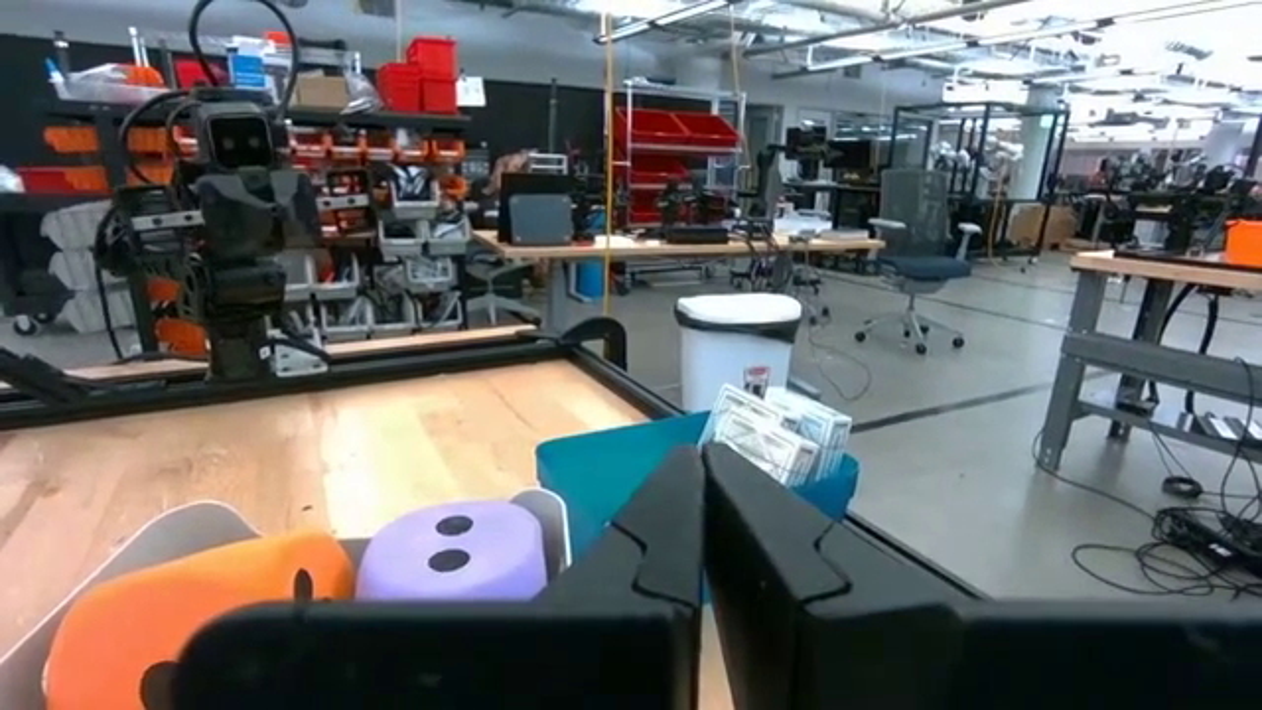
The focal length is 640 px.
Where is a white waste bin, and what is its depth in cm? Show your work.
Location: (738, 326)
Edges: (680, 355), (790, 345)
Size in the image = √((790 − 680)² + (355 − 345)²) = 110 px
Physical size ≈ 38.9 cm
Distance = focal length × physical size ÷ size in the image = 640 × 38.9 ÷ 110 = 226.3 cm
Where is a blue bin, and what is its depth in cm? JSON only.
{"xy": [598, 464], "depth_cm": 44.7}
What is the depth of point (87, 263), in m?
2.279
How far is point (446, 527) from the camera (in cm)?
29.6
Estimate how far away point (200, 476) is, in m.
0.505
